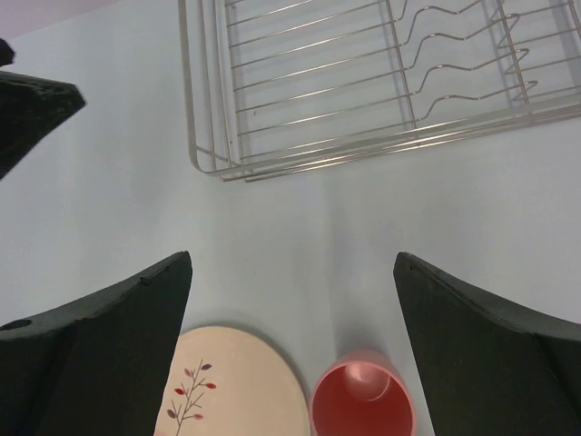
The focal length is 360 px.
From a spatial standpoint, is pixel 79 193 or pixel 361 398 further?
pixel 79 193

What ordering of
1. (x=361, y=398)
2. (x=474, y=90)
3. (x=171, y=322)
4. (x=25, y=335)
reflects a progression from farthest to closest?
(x=474, y=90) > (x=361, y=398) > (x=171, y=322) > (x=25, y=335)

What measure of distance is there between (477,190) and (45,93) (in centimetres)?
36.5

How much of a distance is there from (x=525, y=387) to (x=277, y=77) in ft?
1.409

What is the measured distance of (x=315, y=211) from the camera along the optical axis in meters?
0.399

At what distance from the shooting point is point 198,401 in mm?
390

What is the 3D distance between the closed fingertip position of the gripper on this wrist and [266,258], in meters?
0.257

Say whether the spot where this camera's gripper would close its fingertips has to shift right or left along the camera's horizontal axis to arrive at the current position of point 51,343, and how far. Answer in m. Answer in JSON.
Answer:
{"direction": "left", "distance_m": 0.043}

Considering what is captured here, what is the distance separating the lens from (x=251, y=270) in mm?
404

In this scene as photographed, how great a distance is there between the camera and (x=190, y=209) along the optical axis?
437mm

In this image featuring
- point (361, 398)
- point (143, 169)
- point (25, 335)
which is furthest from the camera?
point (143, 169)

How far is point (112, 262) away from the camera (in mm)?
450

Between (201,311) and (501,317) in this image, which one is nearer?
(501,317)

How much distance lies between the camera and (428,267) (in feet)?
0.389

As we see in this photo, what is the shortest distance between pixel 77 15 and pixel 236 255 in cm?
46.1

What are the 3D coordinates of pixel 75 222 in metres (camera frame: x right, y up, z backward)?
(-0.291, -0.015, -0.475)

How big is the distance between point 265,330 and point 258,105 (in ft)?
0.868

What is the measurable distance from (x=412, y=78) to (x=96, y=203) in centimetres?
42.6

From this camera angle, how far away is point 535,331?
0.065 meters

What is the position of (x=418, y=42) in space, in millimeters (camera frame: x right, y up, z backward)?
(146, 193, -406)

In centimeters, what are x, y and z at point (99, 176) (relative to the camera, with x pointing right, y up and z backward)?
(-26.0, 4.6, -47.8)

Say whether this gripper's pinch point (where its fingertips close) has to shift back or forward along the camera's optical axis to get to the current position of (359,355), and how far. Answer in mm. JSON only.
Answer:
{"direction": "forward", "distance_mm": 148}

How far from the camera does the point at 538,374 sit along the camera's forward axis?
0.061 meters

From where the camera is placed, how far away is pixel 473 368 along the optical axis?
8.3 cm

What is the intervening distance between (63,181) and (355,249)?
411 millimetres

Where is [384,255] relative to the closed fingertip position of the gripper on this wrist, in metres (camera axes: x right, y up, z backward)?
(0.099, -0.030, -0.223)

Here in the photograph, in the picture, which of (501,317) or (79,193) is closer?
(501,317)
